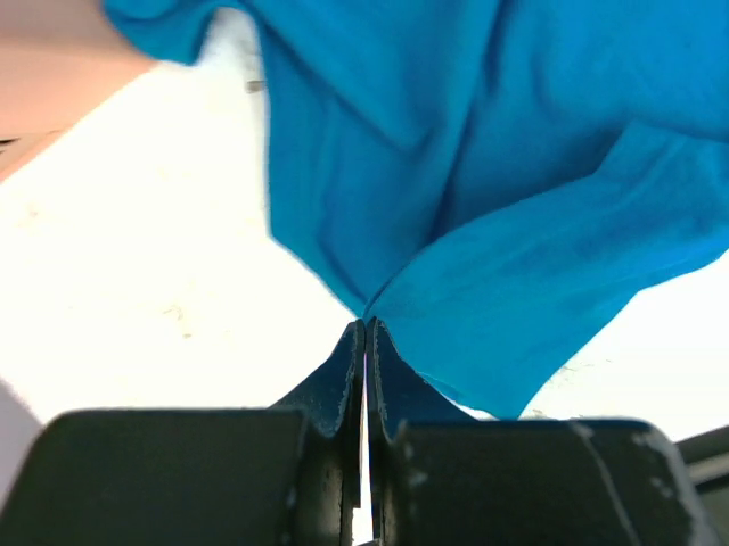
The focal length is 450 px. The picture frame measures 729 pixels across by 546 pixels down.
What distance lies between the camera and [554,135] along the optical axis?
0.196 meters

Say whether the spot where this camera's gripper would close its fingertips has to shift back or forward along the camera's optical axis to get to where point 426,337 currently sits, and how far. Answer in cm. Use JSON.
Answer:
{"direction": "forward", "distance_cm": 6.4}

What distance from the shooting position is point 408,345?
209 mm

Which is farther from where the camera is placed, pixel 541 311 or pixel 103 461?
pixel 541 311

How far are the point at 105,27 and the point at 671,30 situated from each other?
234 millimetres

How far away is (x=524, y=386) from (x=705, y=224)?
4.52 inches

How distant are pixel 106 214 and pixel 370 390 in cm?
23.3

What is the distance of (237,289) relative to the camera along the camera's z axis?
0.849 feet

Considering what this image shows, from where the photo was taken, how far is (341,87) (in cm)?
19.4

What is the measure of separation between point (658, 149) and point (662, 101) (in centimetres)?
2.0

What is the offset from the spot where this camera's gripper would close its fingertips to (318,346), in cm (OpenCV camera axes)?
(-2.9, 2.4, 11.4)

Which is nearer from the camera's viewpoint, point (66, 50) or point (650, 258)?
point (66, 50)

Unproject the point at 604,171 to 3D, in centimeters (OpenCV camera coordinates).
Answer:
(10.3, -4.6, 19.5)

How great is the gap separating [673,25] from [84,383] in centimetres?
39.0

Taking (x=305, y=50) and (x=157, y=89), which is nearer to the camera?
(x=305, y=50)

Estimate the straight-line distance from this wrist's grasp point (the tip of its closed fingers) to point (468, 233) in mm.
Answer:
73

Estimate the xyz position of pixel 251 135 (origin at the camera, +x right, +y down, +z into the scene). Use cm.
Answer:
(-6.0, -7.0, 22.4)

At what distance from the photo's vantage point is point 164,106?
0.226 meters

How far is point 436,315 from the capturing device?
8.21 inches

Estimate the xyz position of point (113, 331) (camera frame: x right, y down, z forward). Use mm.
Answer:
(-167, 37, 287)

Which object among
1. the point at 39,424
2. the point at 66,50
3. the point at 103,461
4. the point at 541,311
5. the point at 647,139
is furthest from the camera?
the point at 39,424

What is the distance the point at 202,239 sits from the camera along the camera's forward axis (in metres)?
0.251

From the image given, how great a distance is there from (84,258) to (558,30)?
28.1 cm

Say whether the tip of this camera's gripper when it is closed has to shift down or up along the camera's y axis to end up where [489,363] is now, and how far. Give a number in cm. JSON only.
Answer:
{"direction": "down", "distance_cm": 2.8}

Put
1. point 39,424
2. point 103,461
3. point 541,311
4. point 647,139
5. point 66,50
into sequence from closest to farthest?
point 103,461 → point 66,50 → point 647,139 → point 541,311 → point 39,424

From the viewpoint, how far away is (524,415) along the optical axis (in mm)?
255

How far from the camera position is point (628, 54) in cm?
18.1
